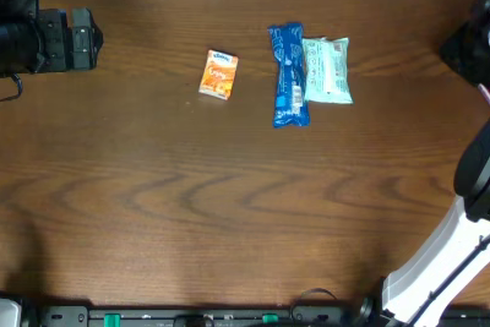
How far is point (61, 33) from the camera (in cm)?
57.4
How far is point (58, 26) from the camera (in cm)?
57.4
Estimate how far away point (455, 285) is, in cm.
61.5
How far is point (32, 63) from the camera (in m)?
0.578
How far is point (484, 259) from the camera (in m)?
0.581
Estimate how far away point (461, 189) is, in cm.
55.6
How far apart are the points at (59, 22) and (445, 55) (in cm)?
60.3
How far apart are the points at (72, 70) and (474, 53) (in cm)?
55.3
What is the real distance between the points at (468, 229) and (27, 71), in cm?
48.1
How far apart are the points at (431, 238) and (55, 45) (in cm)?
47.1
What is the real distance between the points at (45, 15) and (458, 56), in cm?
62.1
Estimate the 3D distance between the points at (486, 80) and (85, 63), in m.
0.602
